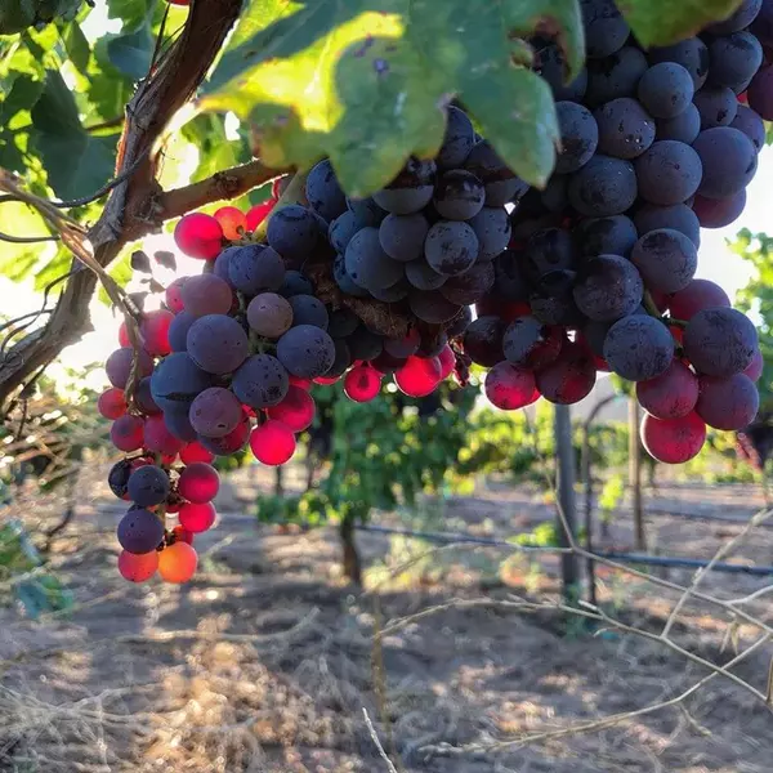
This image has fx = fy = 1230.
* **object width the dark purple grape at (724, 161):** 1.9cm
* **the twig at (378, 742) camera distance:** 55.1cm
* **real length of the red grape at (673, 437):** 1.7cm
